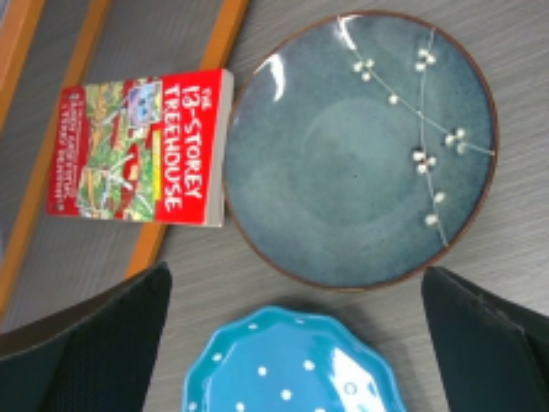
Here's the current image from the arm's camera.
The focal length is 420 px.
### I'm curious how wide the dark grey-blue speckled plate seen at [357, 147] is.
20.8 cm

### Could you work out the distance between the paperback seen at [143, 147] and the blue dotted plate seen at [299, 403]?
25.1 cm

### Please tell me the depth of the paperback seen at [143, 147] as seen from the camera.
36.5 cm

